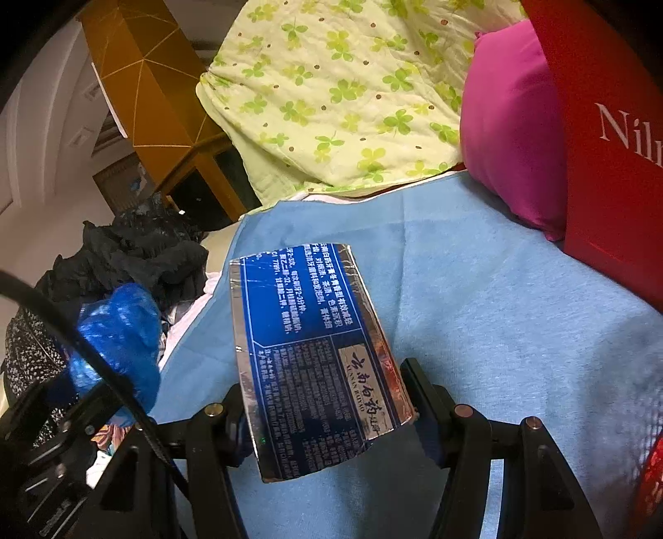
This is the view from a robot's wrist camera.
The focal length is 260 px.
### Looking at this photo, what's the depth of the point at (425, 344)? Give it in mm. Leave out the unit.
234

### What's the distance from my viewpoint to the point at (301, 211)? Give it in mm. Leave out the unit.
636

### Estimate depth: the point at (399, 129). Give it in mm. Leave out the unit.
658

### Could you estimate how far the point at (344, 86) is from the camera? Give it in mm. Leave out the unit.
662

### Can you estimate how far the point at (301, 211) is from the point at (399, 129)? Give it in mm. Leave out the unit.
410

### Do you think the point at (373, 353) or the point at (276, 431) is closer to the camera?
point at (276, 431)

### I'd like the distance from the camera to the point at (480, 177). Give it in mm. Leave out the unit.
367

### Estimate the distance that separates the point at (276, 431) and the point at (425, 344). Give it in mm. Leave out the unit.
192

